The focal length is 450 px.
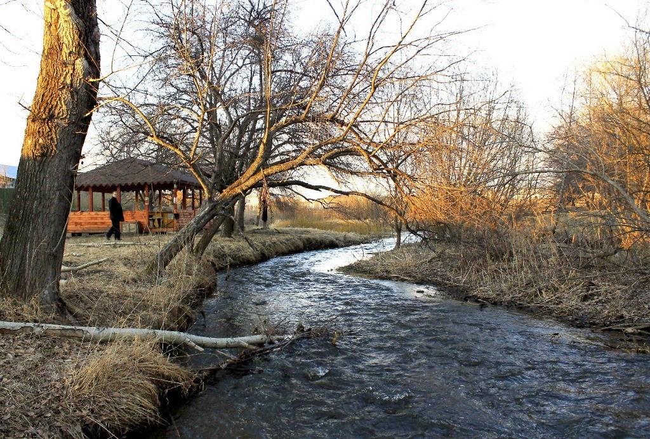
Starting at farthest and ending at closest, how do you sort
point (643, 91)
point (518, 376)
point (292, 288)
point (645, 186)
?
point (292, 288) → point (645, 186) → point (643, 91) → point (518, 376)

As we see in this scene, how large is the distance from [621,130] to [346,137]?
5054 millimetres

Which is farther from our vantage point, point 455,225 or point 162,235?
point 162,235

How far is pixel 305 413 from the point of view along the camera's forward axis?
4613 mm

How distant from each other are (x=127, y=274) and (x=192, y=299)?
4.71 feet

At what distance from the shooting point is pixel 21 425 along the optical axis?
11.6 feet

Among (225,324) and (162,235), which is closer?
(225,324)

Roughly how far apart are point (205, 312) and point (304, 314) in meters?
1.92

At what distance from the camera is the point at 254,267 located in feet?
50.1

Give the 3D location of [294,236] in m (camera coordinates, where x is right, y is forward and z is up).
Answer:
(-1.57, 22.91, -0.88)

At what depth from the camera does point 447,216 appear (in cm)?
826

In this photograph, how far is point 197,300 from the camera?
931 centimetres

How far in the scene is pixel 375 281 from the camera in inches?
487

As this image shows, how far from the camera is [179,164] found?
1034 centimetres

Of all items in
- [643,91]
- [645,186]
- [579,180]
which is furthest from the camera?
[579,180]

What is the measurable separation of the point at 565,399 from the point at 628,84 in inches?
234

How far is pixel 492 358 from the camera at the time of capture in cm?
603

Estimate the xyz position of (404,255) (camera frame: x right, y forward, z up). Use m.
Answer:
(2.54, 14.29, -1.13)

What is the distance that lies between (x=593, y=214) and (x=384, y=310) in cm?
423

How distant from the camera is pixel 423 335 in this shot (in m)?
7.08

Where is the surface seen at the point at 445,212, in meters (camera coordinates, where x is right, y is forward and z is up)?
(2.14, 7.91, 0.12)

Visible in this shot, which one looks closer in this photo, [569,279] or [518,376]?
[518,376]

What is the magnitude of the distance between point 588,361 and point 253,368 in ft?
14.3
